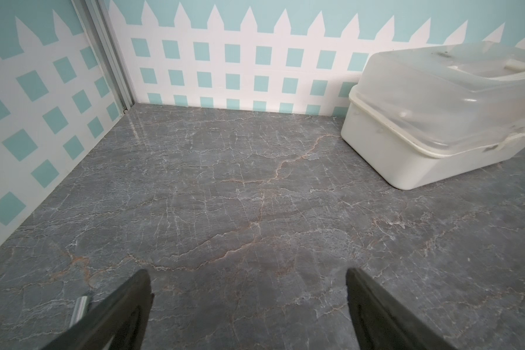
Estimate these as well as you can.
<question>How far am I from the storage box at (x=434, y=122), measured at the fingertips?
a) 43.2 inches
b) 21.0 inches
c) 10.2 inches
d) 4.9 inches</question>
<answer>c</answer>
